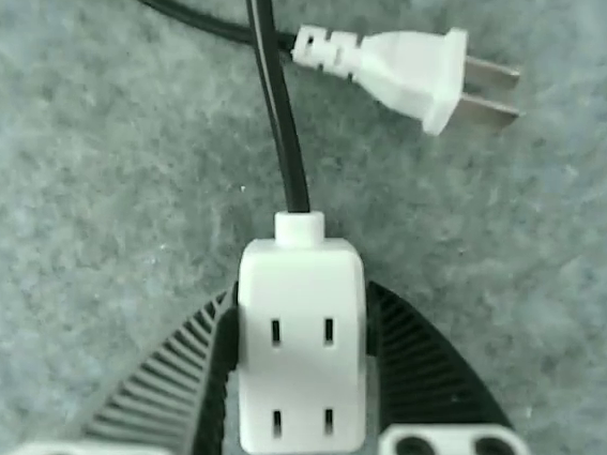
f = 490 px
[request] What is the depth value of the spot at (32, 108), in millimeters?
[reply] ~113 millimeters.
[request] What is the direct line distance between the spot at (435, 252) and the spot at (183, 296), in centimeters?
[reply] ~6.6 centimeters.
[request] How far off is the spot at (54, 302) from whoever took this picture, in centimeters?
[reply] ~12.5 centimeters.
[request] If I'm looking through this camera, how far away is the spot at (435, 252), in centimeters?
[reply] ~12.6 centimeters.
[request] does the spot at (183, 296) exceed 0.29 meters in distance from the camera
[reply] No.
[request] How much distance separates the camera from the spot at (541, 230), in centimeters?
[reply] ~12.5 centimeters.
